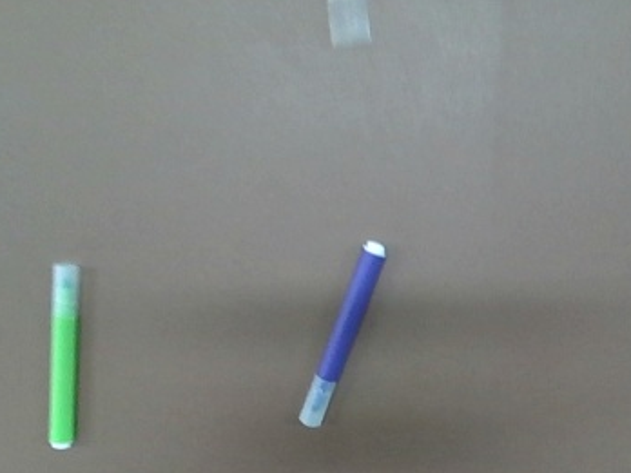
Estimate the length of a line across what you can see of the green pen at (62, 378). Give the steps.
Actual size ≈ 13.2 cm
Endpoints: (61, 448), (66, 263)
Size in pixels = √((66 - 61)² + (448 - 263)²) = 185 px
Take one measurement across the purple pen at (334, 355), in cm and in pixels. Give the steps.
Actual size ≈ 13.4 cm
Endpoints: (308, 427), (377, 244)
Size in pixels = √((377 - 308)² + (427 - 244)²) = 196 px
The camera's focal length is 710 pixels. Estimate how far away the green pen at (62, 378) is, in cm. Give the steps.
Depth = focal length × actual size / size in pixels = 710 × 13.2 / 185 = 50.7 cm
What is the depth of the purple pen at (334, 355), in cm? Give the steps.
Depth = focal length × actual size / size in pixels = 710 × 13.4 / 196 = 48.5 cm
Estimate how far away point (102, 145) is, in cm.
45.1
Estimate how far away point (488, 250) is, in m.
0.454
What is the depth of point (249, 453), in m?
0.496
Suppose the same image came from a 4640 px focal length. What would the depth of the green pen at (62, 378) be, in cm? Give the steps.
Depth = focal length × actual size / size in pixels = 4640 × 13.2 / 185 = 331.1 cm
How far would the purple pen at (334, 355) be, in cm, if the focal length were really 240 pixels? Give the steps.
Depth = focal length × actual size / size in pixels = 240 × 13.4 / 196 = 16.4 cm
